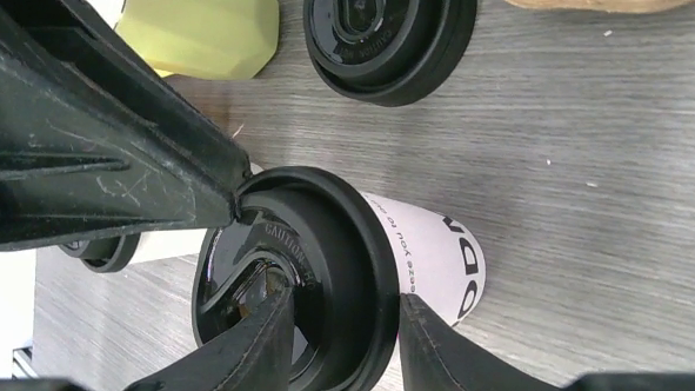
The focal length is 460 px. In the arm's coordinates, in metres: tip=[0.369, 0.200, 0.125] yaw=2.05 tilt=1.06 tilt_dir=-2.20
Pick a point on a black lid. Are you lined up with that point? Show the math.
Black lid: at (387, 31)
Spot straight below the gripper: (344, 304)
Gap right in the picture ~ -0.026 m (as if seen from straight overhead; perspective puts the point's pixel right of the landing spot)
Gap up in the picture ~ 0.123 m
Picture right, in the arm's axes = (cos(yaw), sin(yaw)) = (cos(2.05), sin(2.05)) = (-0.461, 0.887)
Picture up, in the arm's axes = (-sin(yaw), cos(yaw)) = (-0.887, -0.461)
Move = gap right * picture right + gap up * picture up = -0.026 * (-0.461, 0.887) + 0.123 * (-0.887, -0.461) = (-0.097, -0.080) m
Target = tip + move = (0.369, 0.200) + (-0.097, -0.080) = (0.272, 0.120) m
Length of the move = sqrt((-0.097)**2 + (-0.080)**2) = 0.126 m
Lined up (within 0.02 m)? 0.126 >= 0.02, so no
